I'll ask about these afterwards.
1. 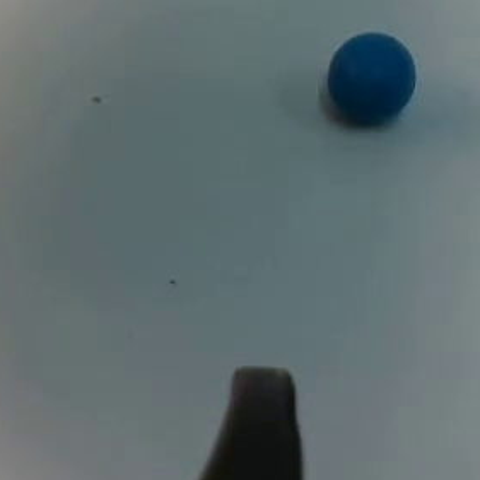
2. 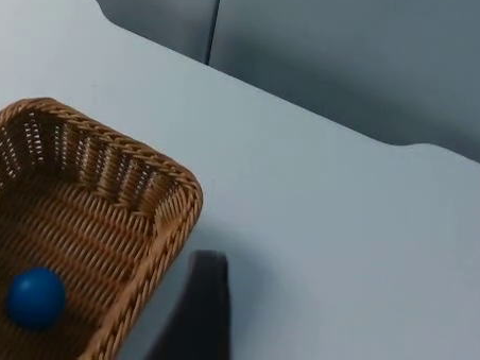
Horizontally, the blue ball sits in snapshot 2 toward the left.
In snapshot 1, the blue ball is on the right.
